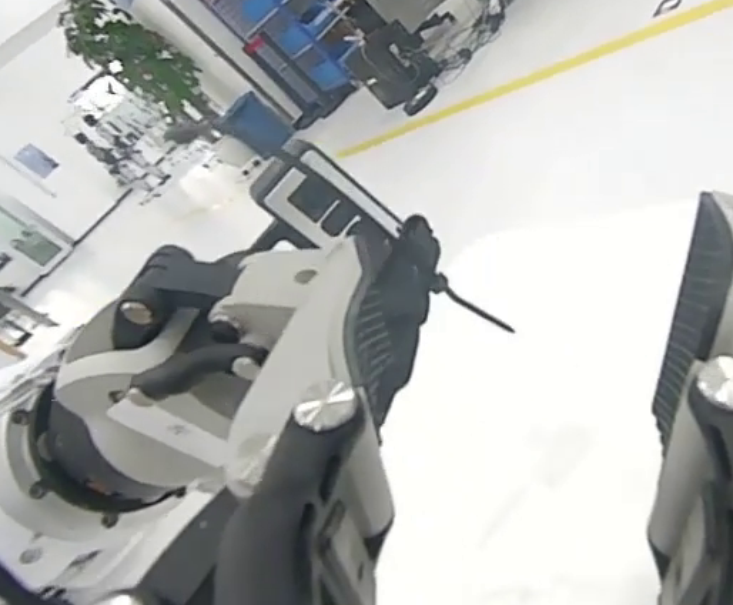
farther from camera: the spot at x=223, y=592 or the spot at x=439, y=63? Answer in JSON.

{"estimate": "spot at x=439, y=63"}

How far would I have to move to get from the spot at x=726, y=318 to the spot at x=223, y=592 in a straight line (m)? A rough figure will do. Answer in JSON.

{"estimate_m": 0.07}

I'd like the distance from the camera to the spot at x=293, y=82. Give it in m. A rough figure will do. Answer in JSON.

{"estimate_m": 5.15}

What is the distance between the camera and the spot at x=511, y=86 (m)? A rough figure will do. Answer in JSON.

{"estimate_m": 2.88}

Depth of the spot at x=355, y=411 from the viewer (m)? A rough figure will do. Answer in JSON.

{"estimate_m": 0.09}

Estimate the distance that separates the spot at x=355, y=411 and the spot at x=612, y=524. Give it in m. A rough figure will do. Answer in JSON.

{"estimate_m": 0.29}

